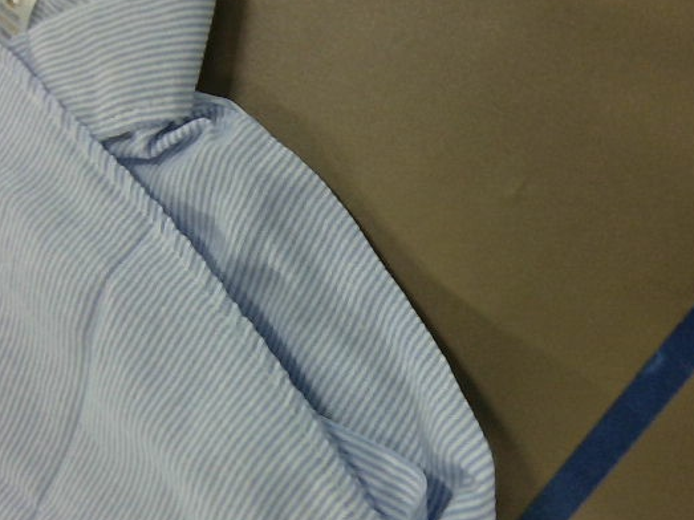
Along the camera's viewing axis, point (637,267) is 15 cm out.
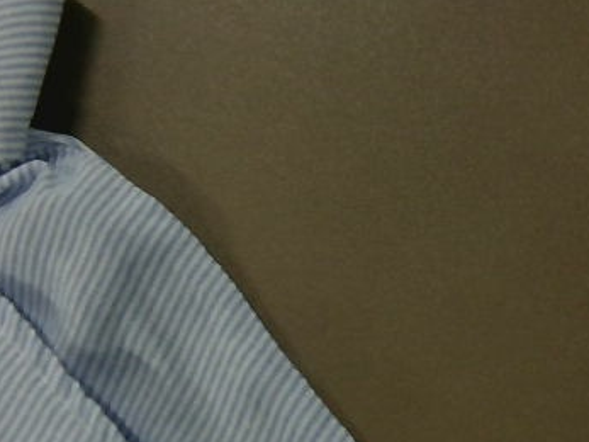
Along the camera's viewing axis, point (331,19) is 18 cm out.
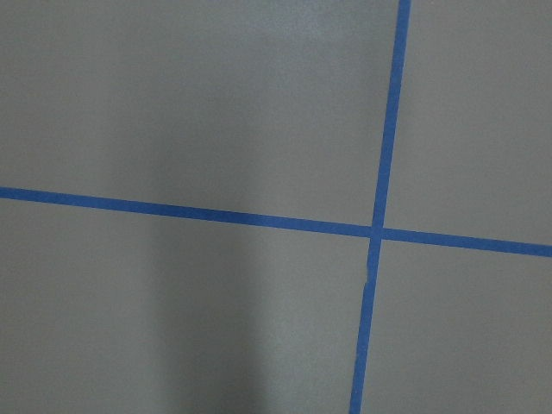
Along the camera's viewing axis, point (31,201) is 35 cm out.
